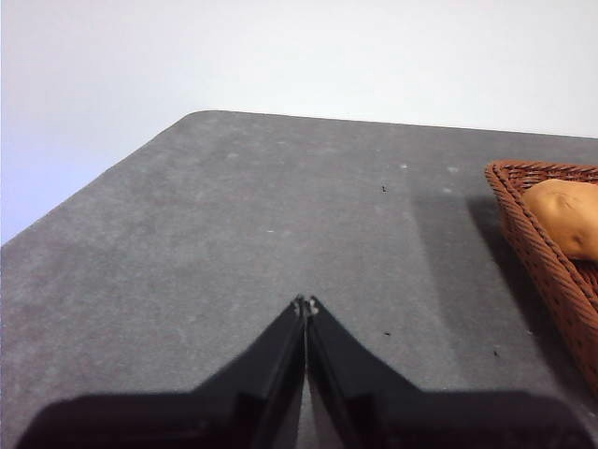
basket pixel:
[550, 253]
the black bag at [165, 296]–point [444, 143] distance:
black bag not visible
